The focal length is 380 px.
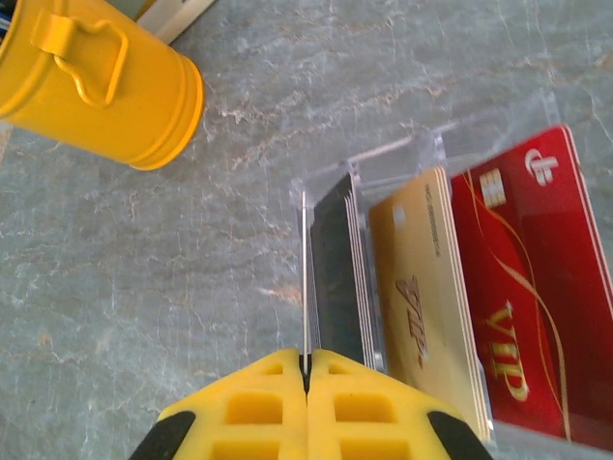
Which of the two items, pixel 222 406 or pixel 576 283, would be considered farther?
pixel 576 283

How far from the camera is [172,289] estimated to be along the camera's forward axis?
254mm

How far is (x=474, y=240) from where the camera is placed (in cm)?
13.1

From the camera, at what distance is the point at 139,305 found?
26.7cm

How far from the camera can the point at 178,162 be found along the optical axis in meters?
0.269

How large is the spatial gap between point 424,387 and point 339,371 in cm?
6.9

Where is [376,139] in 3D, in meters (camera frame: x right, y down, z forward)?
(0.037, -0.048, 0.201)

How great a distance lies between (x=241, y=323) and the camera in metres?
0.224

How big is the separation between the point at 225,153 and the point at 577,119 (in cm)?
19.2

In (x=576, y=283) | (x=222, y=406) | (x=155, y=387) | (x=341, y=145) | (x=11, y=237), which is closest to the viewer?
(x=222, y=406)

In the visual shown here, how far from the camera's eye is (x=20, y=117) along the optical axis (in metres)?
0.198

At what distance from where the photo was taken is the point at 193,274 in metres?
0.247

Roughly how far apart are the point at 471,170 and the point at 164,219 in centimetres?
20.9

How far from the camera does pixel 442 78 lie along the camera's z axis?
0.189 meters

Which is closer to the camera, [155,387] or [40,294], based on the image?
[155,387]

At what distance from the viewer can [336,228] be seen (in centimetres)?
15.5

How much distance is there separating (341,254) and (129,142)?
16.9cm

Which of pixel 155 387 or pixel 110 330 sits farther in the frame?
pixel 110 330

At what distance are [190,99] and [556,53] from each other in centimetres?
21.1

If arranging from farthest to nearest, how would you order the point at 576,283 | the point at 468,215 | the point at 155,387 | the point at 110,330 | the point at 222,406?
the point at 110,330 → the point at 155,387 → the point at 468,215 → the point at 576,283 → the point at 222,406

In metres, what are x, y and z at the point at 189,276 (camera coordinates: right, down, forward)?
(-0.076, 0.031, 0.248)

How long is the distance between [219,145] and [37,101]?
0.101 m

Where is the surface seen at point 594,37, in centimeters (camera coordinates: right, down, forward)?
(12.5, -8.4, 16.1)
